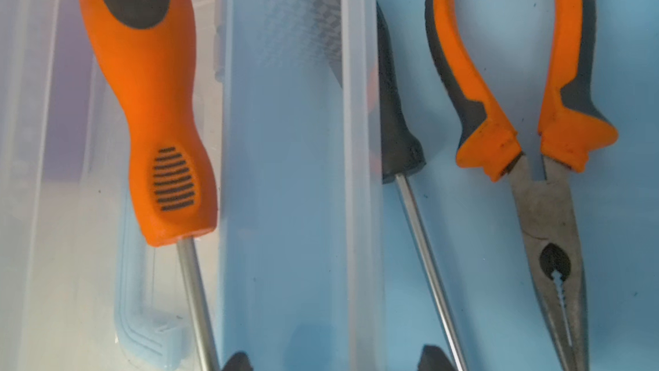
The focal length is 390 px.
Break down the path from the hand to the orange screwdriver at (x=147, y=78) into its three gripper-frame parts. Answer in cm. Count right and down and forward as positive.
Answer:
-4.8, -5.3, 4.9
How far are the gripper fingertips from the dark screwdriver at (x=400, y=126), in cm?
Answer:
10.2
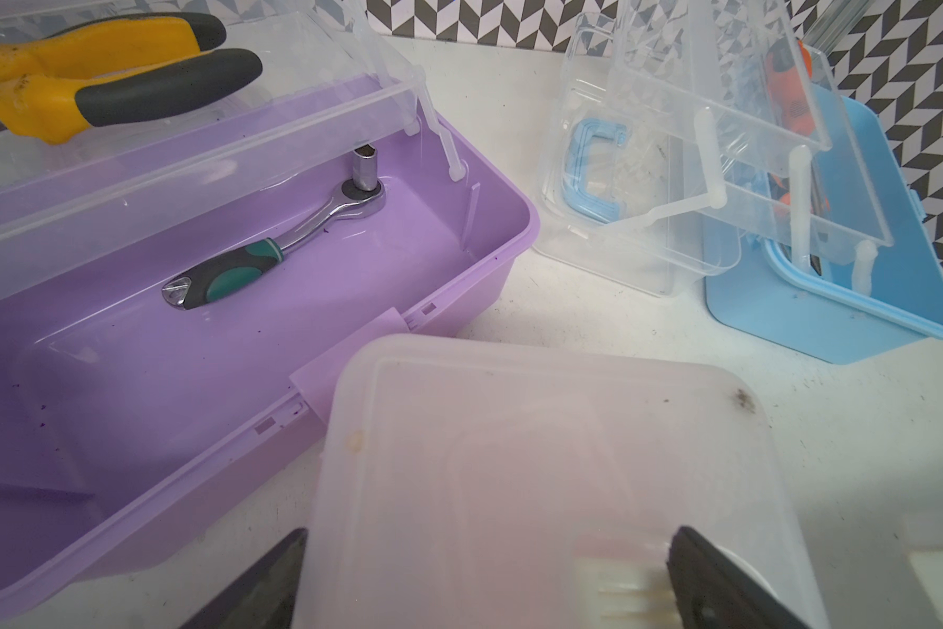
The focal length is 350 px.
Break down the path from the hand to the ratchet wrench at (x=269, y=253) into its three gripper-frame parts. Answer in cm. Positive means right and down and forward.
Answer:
-12.9, -2.5, 16.7
